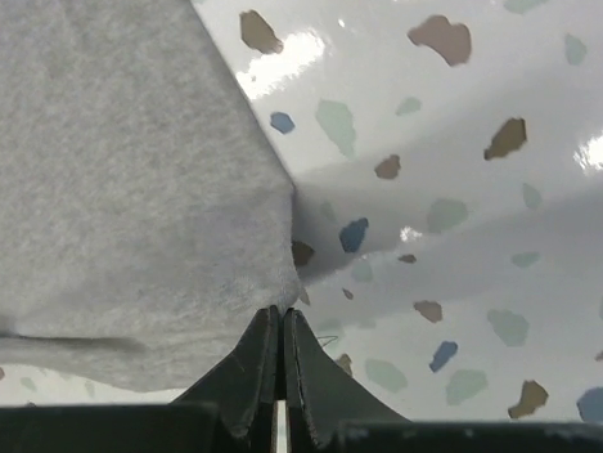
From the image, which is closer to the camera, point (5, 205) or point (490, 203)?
point (490, 203)

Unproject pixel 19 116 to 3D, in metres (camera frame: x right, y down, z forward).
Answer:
(-0.134, -0.052, 0.238)

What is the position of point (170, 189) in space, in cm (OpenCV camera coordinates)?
(-5.6, -1.5, 21.5)

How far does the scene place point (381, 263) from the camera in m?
0.190

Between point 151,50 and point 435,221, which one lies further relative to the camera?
point 151,50

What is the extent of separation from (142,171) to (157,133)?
20 millimetres

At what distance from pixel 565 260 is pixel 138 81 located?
0.170m

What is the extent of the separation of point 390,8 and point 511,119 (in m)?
0.050

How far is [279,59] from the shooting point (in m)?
0.180

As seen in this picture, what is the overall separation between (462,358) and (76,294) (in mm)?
196

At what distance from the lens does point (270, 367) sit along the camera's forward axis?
99 millimetres

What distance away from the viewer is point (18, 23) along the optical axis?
219 millimetres

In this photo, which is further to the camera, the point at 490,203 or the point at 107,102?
the point at 107,102

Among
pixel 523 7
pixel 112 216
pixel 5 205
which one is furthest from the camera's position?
pixel 5 205

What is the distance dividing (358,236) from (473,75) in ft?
0.220

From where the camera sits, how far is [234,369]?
94 millimetres

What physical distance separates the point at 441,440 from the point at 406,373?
18.0cm

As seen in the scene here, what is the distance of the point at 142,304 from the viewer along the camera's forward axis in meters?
0.244

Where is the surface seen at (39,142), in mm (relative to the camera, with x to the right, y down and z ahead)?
(-125, -40, 239)

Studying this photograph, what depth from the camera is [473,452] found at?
0.102ft

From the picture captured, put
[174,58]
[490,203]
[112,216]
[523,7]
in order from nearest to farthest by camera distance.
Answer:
[523,7] < [490,203] < [174,58] < [112,216]

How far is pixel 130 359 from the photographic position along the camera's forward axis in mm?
262

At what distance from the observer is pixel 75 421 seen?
0.104ft
